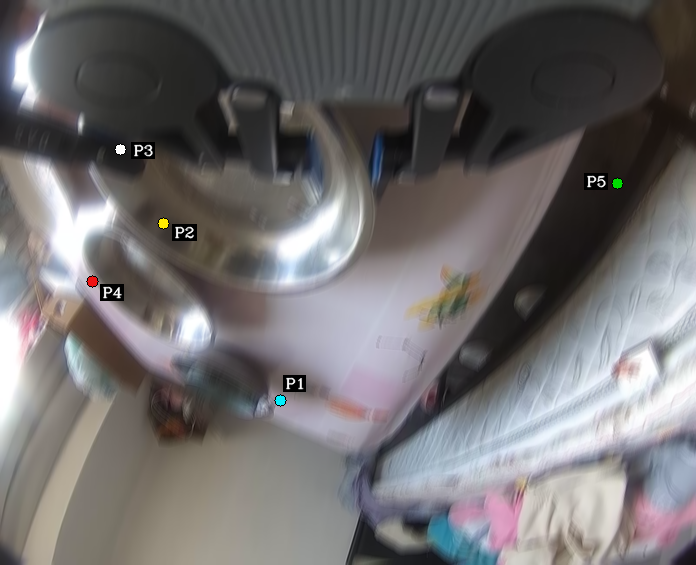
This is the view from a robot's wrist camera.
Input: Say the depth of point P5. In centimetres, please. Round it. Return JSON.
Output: {"value_cm": 51}
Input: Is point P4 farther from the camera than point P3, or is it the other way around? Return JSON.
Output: {"value": "point P4"}
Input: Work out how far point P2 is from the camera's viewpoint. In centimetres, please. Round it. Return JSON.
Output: {"value_cm": 21}
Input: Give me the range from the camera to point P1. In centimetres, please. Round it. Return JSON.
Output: {"value_cm": 53}
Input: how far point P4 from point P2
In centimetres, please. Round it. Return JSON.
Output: {"value_cm": 37}
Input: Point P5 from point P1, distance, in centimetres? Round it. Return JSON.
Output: {"value_cm": 83}
